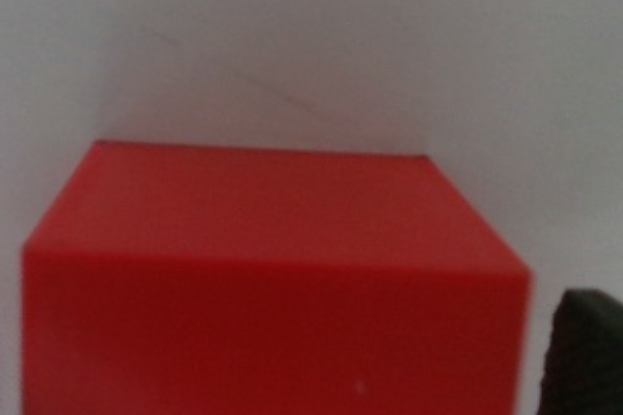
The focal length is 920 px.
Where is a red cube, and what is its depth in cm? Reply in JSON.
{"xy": [273, 304], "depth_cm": 9.9}
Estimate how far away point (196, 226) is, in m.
0.11
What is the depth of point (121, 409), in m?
0.10
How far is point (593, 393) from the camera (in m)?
0.10
